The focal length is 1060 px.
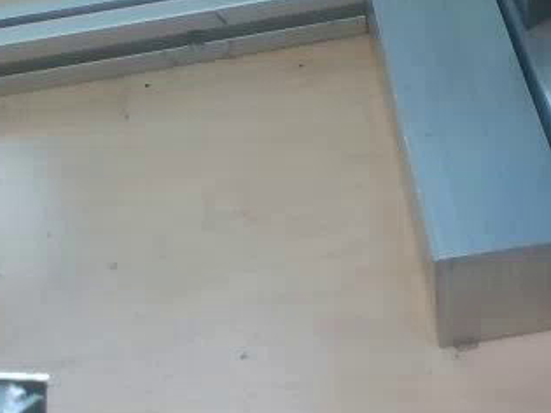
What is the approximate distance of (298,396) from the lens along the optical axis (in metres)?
0.381

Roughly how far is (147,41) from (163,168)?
72 mm

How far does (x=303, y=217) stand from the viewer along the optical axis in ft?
1.439

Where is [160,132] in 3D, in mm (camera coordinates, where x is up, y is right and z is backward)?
(34, -52, -487)

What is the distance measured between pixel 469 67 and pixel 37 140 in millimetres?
205

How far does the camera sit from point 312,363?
390mm

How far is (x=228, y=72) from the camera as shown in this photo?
508 mm

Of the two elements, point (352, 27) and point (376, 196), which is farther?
point (352, 27)

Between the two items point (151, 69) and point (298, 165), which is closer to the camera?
point (298, 165)

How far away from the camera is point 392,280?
409mm

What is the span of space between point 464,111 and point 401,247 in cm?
6.2

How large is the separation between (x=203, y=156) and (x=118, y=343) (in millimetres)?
100

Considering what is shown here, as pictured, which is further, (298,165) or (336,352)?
(298,165)

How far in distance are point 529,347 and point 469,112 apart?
0.089 metres

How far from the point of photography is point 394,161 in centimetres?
45.2

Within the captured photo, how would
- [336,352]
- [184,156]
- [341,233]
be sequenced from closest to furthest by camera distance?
[336,352] → [341,233] → [184,156]

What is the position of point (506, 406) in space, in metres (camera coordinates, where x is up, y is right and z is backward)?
(-0.070, 0.080, -0.364)

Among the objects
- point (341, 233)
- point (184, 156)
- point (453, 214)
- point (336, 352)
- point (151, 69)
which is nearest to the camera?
point (453, 214)

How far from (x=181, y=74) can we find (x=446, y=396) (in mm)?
219

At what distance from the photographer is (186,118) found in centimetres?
49.0

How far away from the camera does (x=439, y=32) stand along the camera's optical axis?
42.5cm

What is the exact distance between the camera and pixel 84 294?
0.429 m

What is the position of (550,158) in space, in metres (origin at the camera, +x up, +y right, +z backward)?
(0.017, 0.097, -0.370)
